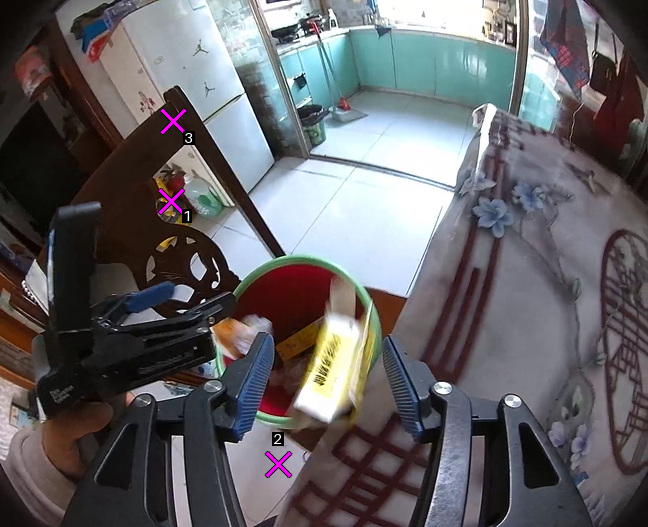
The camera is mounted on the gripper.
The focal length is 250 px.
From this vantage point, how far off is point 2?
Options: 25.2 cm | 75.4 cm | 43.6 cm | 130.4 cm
75.4 cm
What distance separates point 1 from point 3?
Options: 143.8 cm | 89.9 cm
143.8 cm
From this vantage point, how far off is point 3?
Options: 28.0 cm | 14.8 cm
28.0 cm
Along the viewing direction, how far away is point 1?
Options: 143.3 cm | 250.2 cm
143.3 cm
